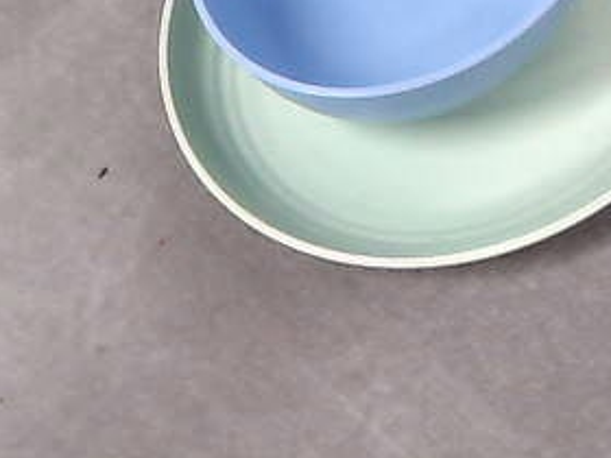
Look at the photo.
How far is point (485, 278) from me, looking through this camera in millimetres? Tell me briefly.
Depth: 332 millimetres.
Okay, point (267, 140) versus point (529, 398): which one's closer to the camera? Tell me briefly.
Point (529, 398), I think.
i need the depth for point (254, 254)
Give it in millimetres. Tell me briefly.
Maybe 362 millimetres.
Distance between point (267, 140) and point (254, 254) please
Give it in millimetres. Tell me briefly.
Somewhere around 44 millimetres.
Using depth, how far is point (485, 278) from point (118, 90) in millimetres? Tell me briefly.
Straight line: 172 millimetres.
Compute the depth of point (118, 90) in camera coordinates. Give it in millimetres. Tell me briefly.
Roughly 408 millimetres from the viewpoint.
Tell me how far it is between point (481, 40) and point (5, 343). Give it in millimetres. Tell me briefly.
That's roughly 210 millimetres.
